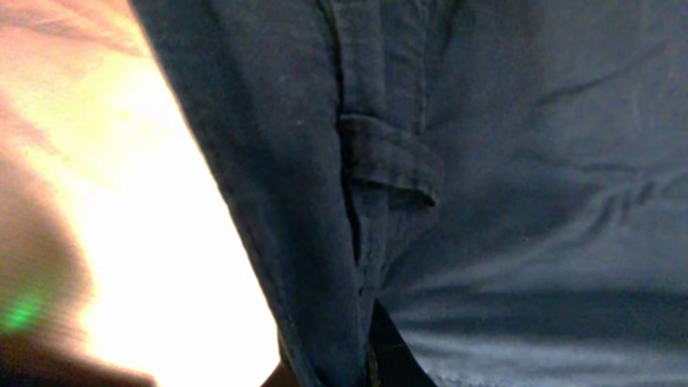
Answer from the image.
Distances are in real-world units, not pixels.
Q: Please estimate how far the spot at pixel (x=130, y=146) lies from the spot at pixel (x=166, y=261).
A: 7.0 centimeters
Q: The spot at pixel (x=130, y=146) and the spot at pixel (x=223, y=318): which one is nearer to the camera?
A: The spot at pixel (x=130, y=146)
Q: How far from the spot at pixel (x=186, y=344) is the spot at pixel (x=223, y=318)?
A: 3.1 centimeters
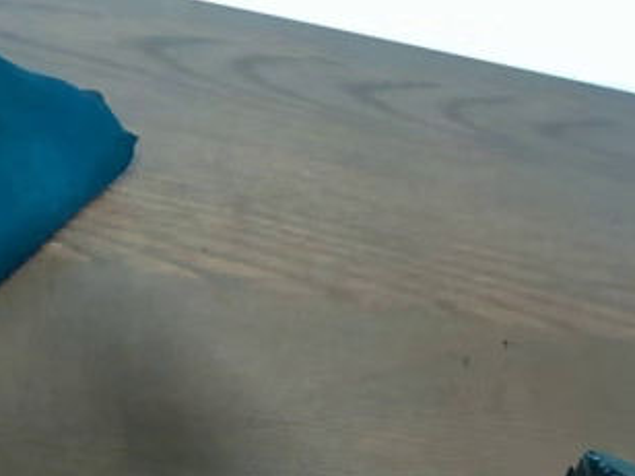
Q: Please estimate how far the spot at pixel (x=40, y=427) lies from the spot at pixel (x=104, y=386).
A: 4.2 centimeters
Q: The spot at pixel (x=625, y=190) and the spot at pixel (x=357, y=448): which one is nearer to the camera?
A: The spot at pixel (x=357, y=448)
Q: How far from the spot at pixel (x=316, y=89) is the spot at pixel (x=135, y=229)?
A: 24.6 centimeters
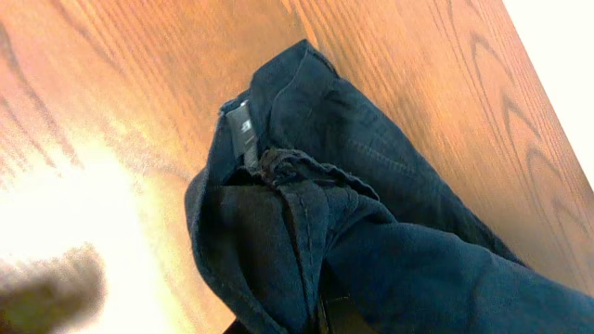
Q: Please estimate how far the spot at pixel (x=123, y=81) lies from the spot at pixel (x=243, y=29).
A: 12.8 centimeters
Q: The spot at pixel (x=243, y=29) and the spot at pixel (x=81, y=282): which one is nearer to the camera?
A: The spot at pixel (x=81, y=282)
Q: How far from the spot at pixel (x=81, y=282) is the spot at pixel (x=5, y=50)?
A: 19.5 centimeters
